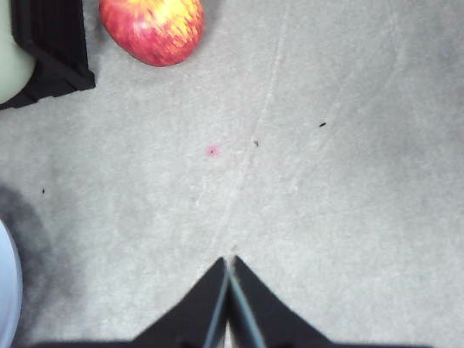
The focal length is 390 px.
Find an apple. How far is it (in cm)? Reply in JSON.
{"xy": [151, 21], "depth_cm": 27.6}
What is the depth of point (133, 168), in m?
0.334
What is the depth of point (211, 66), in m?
0.330
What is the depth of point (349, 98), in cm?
29.7
